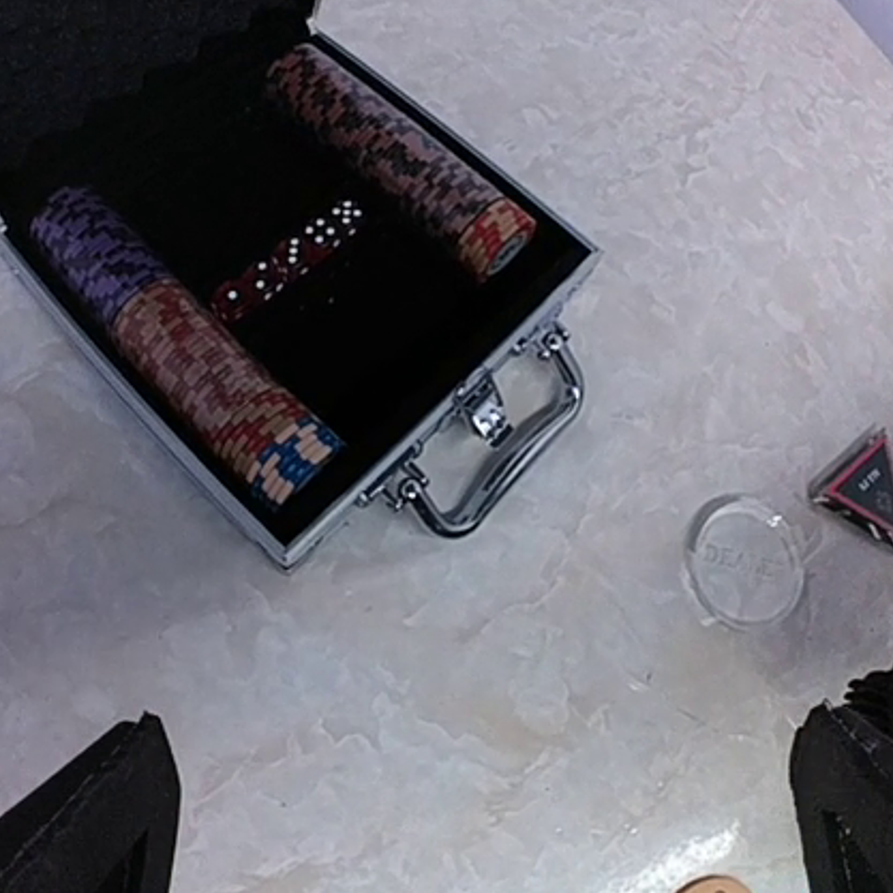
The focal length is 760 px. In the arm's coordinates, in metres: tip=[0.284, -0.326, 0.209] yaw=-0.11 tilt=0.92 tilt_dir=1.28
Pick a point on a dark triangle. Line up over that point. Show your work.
Dark triangle: pixel (868, 487)
Where the gripper would land: (364, 743)
Offset right in the image ~ 0.254 m
Offset up in the image ~ 0.112 m
Image right, in the arm's axes = (cos(yaw), sin(yaw)) = (cos(-0.11), sin(-0.11)) = (0.994, -0.110)
Image up, in the arm's axes = (-sin(yaw), cos(yaw)) = (0.110, 0.994)
Move = offset right * image right + offset up * image up = 0.254 * (0.994, -0.110) + 0.112 * (0.110, 0.994) = (0.265, 0.083) m
Target = tip + move = (0.284, -0.326) + (0.265, 0.083) = (0.549, -0.243) m
Length of the move = sqrt(0.265**2 + 0.083**2) = 0.278 m
Lined up already (within 0.02 m)? 0.278 >= 0.02, so no
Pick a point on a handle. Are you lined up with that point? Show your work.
Handle: pixel (530, 440)
Where the gripper would land: (364, 743)
Offset right in the image ~ 0.068 m
Offset up in the image ~ 0.128 m
Image right, in the arm's axes = (cos(yaw), sin(yaw)) = (cos(-0.11), sin(-0.11)) = (0.994, -0.110)
Image up, in the arm's axes = (-sin(yaw), cos(yaw)) = (0.110, 0.994)
Move = offset right * image right + offset up * image up = 0.068 * (0.994, -0.110) + 0.128 * (0.110, 0.994) = (0.082, 0.120) m
Target = tip + move = (0.284, -0.326) + (0.082, 0.120) = (0.366, -0.206) m
Length of the move = sqrt(0.082**2 + 0.120**2) = 0.145 m
Lined up (within 0.02 m)? 0.145 >= 0.02, so no
